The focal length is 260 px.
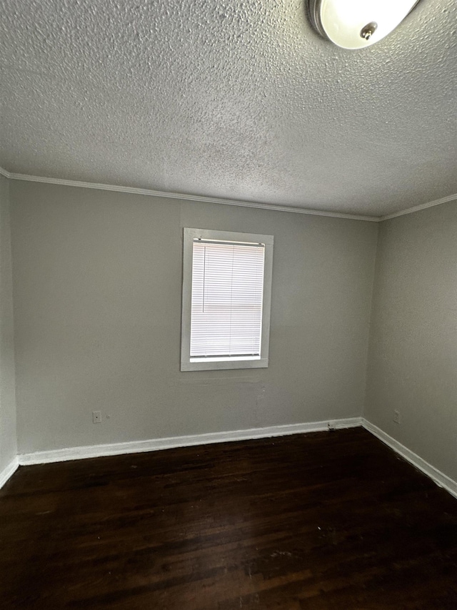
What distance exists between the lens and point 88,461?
2412 mm

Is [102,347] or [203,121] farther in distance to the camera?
[102,347]

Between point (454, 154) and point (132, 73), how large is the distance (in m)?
1.87

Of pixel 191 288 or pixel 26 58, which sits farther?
pixel 191 288

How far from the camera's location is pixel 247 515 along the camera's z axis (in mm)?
1896

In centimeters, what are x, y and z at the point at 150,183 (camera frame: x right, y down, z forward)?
(-68, -106, 227)

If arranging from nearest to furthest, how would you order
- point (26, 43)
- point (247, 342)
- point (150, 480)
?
1. point (26, 43)
2. point (150, 480)
3. point (247, 342)

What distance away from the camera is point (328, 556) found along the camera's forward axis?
162 centimetres

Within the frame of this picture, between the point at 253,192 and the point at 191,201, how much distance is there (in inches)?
24.5

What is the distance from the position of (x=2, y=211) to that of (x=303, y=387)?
3313mm

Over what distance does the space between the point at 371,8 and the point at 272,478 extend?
9.29ft

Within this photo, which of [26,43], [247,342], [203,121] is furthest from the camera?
[247,342]

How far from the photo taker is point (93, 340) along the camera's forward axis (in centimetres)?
243

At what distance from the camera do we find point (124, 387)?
2.53 m

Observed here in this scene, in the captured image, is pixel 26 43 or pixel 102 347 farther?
pixel 102 347

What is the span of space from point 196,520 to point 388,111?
2.69m

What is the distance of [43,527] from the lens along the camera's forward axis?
5.74 feet

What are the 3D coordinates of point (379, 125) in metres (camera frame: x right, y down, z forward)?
(0.78, -0.93, 1.34)

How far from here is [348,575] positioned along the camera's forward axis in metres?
1.52

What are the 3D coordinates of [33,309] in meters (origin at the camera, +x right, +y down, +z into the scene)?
(-1.71, 0.04, 2.29)

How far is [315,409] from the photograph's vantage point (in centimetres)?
308

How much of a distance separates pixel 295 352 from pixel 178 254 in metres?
1.68

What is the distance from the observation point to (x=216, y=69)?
3.35 feet
